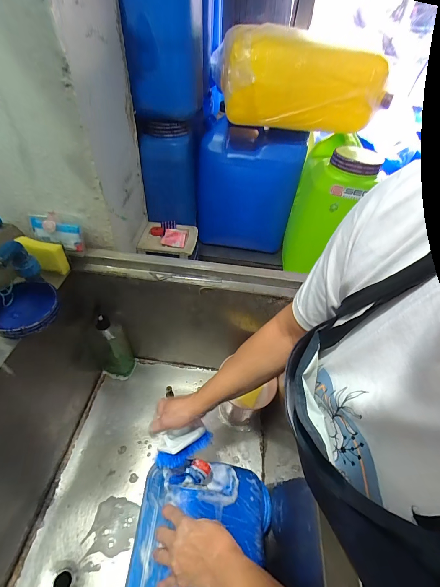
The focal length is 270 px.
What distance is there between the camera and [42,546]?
592mm

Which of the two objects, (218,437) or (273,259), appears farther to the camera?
(273,259)

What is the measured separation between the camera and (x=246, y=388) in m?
0.457

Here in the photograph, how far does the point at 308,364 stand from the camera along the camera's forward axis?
262mm

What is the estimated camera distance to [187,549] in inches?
14.36

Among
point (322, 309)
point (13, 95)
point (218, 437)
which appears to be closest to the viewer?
point (322, 309)

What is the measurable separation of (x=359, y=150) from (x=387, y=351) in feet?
2.358

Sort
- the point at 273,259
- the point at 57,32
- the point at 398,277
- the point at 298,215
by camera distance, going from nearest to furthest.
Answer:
the point at 398,277 → the point at 57,32 → the point at 298,215 → the point at 273,259

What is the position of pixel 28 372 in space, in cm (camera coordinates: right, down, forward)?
(-56.0, 23.0, 79.0)

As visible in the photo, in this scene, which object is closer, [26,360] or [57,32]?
[57,32]

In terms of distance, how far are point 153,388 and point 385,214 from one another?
785 millimetres

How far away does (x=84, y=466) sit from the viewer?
0.697 m

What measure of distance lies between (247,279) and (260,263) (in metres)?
0.467

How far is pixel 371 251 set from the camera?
24.1 centimetres

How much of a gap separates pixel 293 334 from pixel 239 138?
2.405ft

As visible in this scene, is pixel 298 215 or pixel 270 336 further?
pixel 298 215

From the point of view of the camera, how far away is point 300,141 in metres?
0.799

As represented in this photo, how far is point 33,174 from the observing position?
53.6 centimetres

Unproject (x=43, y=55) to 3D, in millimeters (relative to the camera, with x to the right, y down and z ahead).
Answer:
(-255, -345, 391)

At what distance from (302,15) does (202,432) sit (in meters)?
1.415

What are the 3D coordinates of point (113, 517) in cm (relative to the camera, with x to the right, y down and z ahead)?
(-25.1, 52.8, 63.6)

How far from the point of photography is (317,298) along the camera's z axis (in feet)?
1.077

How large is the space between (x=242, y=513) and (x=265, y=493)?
110 mm
